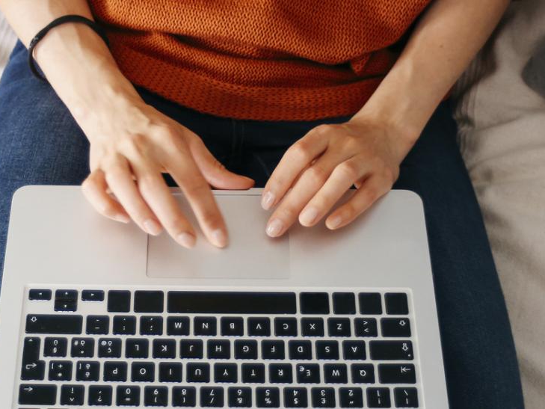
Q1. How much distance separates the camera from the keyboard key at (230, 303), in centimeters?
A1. 59.3 cm

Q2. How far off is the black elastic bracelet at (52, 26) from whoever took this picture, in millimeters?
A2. 724 mm

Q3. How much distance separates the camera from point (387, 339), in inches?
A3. 23.2 in

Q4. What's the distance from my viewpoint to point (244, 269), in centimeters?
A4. 60.9 cm

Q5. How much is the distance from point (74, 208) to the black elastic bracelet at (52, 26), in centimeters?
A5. 18.4 cm

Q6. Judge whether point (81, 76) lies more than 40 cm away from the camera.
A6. Yes

